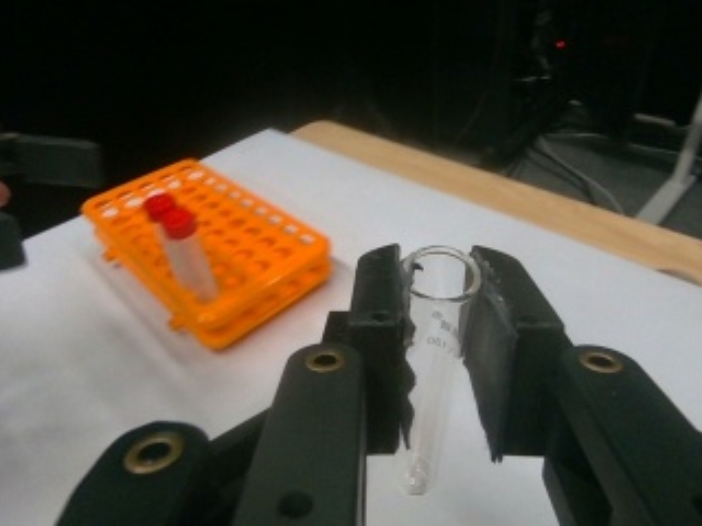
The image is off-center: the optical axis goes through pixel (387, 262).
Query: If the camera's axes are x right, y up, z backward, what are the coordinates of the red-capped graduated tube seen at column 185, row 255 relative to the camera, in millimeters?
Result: -130, 5, -307
